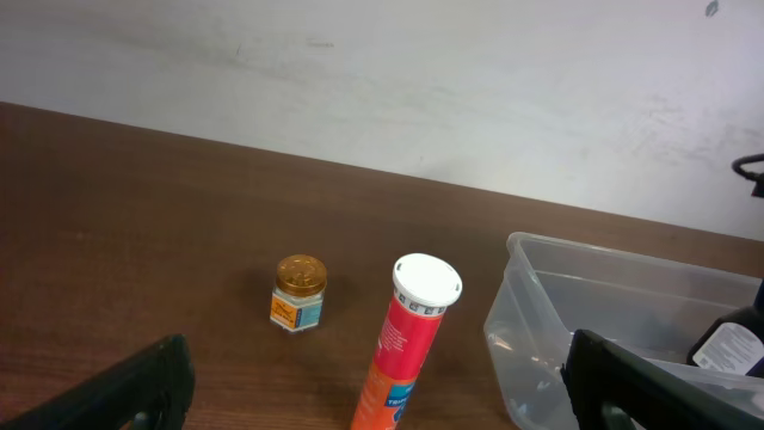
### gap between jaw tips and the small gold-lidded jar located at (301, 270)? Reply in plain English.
21.2 cm in a straight line.

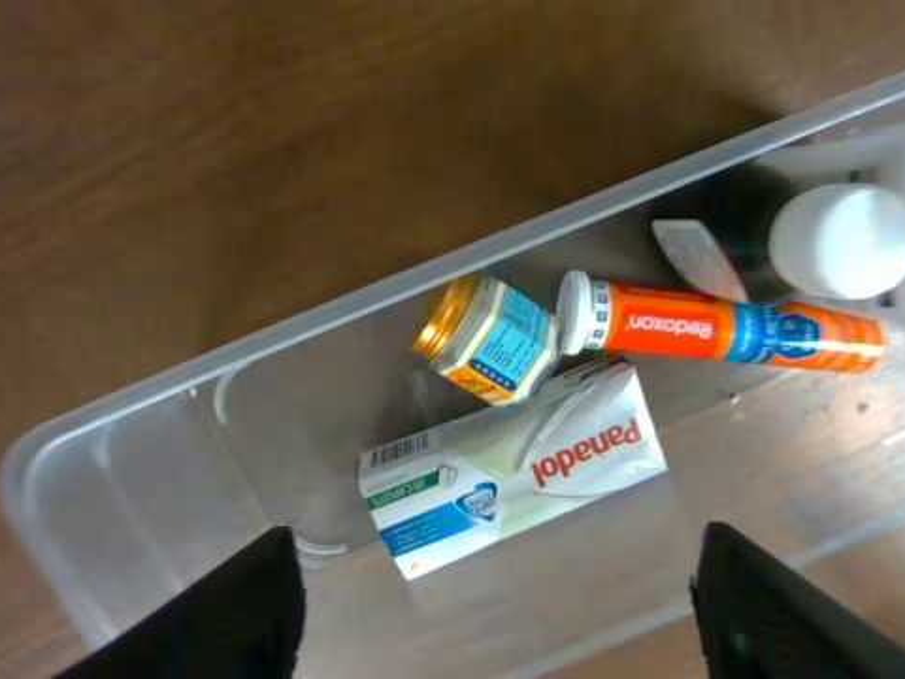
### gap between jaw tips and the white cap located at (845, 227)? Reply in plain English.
12.3 cm in a straight line.

